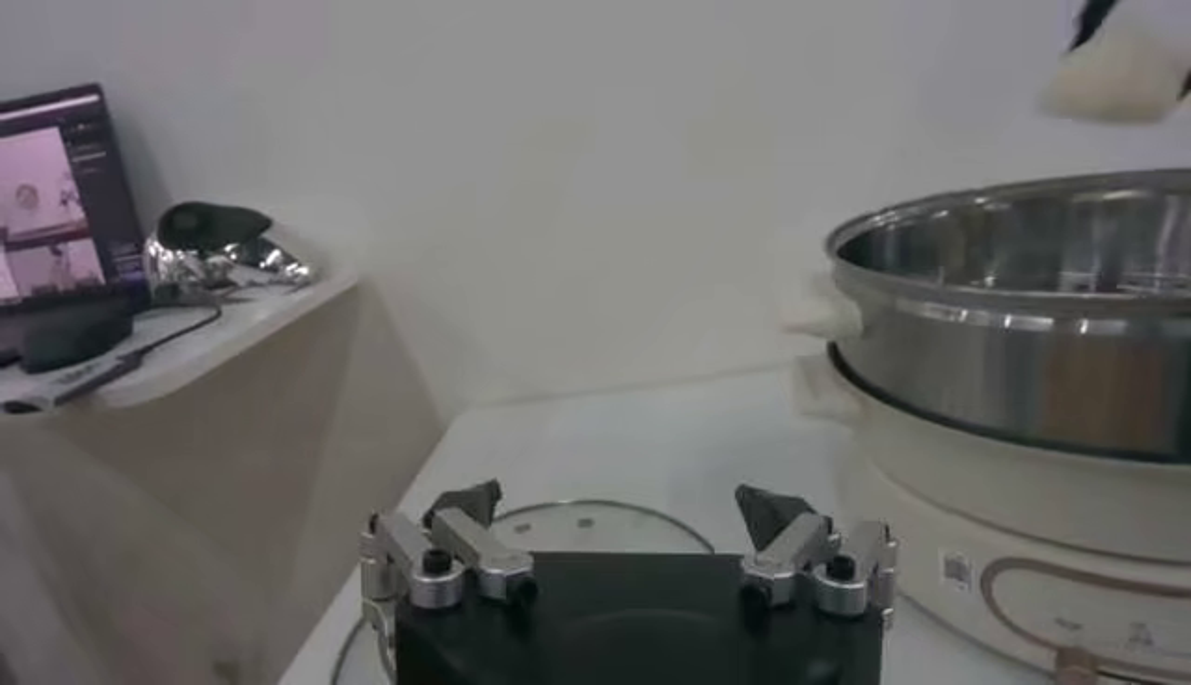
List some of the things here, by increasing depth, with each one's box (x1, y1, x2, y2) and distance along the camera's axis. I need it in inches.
1. metal steamer pot: [819, 169, 1191, 463]; 9.9 in
2. white electric cooker: [793, 356, 1191, 683]; 11.9 in
3. white electric cooker: [281, 367, 1050, 685]; 24.3 in
4. laptop: [0, 84, 149, 357]; 28.3 in

